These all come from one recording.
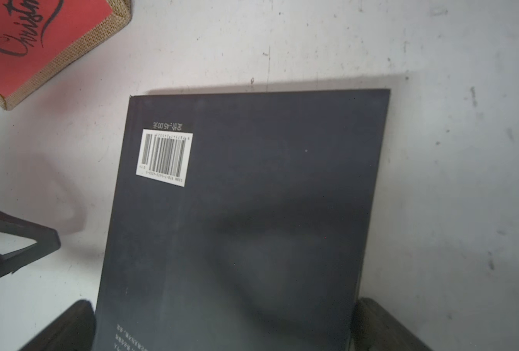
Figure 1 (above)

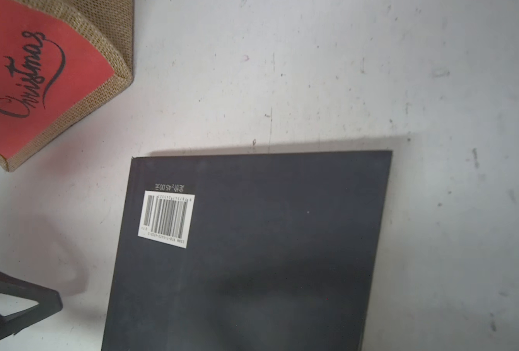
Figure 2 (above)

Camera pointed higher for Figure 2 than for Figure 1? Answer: Yes
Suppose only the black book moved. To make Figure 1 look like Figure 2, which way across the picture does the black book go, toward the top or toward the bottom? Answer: Toward the bottom
